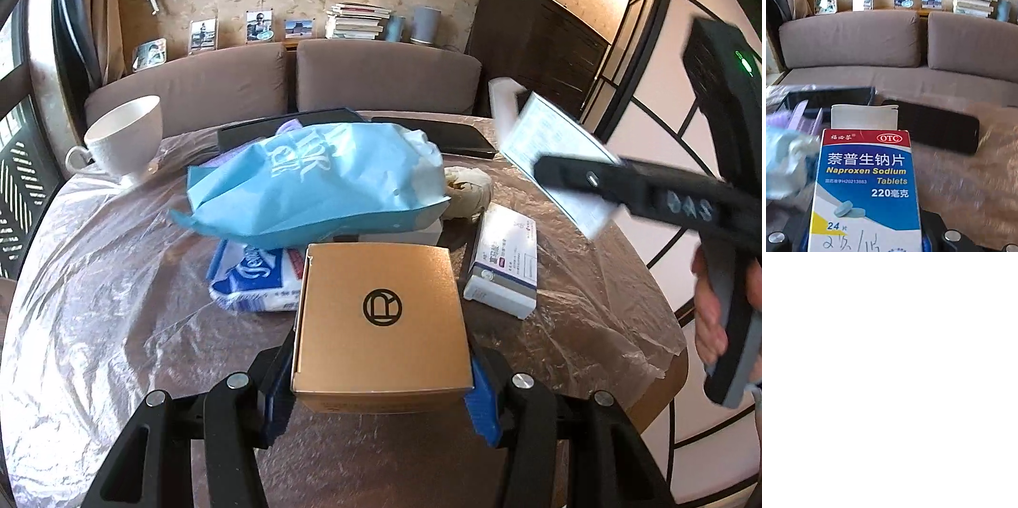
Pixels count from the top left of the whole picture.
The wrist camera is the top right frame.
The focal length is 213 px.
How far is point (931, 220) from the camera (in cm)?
8.4
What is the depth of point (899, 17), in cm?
99.8
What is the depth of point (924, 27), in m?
1.054
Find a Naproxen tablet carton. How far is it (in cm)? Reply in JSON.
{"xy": [866, 207], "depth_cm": 7.9}
